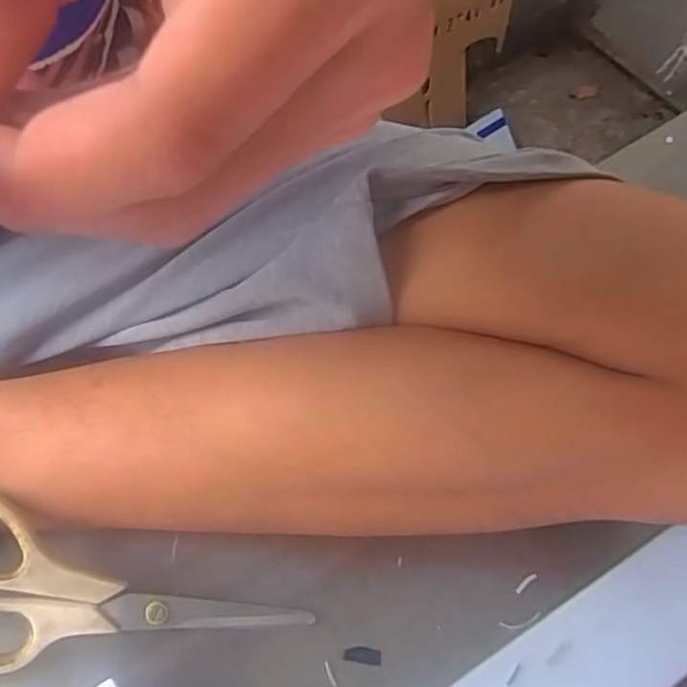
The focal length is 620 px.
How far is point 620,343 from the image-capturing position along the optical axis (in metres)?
0.260

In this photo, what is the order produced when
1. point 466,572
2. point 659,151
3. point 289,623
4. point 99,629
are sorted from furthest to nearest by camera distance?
point 659,151
point 466,572
point 289,623
point 99,629

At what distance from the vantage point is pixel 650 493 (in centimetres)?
27.8

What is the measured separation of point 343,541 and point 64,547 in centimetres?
13.7

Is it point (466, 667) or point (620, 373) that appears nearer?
point (620, 373)

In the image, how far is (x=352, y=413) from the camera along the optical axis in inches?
9.93

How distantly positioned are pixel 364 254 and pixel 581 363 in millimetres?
94

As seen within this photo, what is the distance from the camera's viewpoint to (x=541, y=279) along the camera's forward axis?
273 mm

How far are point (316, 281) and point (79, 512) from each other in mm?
148

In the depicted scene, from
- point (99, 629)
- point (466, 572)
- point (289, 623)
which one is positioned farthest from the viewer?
point (466, 572)

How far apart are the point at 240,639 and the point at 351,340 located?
147 mm

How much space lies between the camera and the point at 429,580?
316 millimetres

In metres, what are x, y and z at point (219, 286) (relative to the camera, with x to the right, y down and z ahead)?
(-0.063, -0.027, 0.294)

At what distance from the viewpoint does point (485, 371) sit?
0.265 m

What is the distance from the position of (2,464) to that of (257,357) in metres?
0.125

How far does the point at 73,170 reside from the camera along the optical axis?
0.262ft

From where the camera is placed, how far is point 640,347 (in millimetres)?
258

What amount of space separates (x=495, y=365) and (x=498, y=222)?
0.208ft

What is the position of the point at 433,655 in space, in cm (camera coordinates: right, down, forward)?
(3.7, 14.4, 29.7)

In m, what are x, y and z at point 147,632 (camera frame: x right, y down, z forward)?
(-0.091, 0.131, 0.266)

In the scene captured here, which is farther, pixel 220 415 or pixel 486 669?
pixel 486 669

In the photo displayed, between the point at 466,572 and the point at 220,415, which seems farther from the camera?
the point at 466,572

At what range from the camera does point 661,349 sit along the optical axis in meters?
0.256
